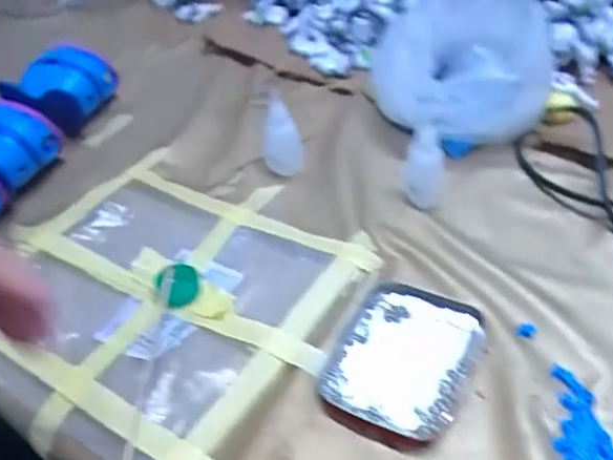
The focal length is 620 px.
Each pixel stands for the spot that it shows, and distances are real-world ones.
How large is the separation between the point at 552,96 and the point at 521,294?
237 mm

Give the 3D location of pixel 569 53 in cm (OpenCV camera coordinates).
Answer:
(26.7, -18.0, 63.8)

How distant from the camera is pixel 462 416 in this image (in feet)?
1.189

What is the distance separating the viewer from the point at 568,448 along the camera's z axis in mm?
344

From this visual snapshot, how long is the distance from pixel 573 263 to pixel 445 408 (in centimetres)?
15.0

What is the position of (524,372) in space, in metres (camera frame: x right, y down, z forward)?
(0.132, 0.086, 0.381)

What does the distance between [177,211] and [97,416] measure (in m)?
0.192

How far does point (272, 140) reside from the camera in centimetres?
55.3

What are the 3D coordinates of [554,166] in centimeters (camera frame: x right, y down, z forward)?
(21.1, -5.4, 53.4)

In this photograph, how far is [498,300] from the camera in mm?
423

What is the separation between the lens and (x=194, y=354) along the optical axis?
0.408m

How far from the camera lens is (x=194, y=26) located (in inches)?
30.83

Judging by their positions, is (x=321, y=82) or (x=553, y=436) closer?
(x=553, y=436)

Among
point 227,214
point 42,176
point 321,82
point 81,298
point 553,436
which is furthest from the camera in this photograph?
point 321,82

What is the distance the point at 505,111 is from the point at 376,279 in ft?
0.624

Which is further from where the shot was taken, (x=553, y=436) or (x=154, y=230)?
(x=154, y=230)

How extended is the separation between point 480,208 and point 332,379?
20.4 centimetres

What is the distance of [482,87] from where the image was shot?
20.39 inches

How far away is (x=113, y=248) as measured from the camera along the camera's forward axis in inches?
19.25

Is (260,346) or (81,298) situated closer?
(260,346)

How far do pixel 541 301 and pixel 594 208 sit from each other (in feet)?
0.352

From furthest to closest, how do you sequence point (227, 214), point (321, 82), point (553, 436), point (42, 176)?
1. point (321, 82)
2. point (42, 176)
3. point (227, 214)
4. point (553, 436)

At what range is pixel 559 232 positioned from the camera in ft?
1.543
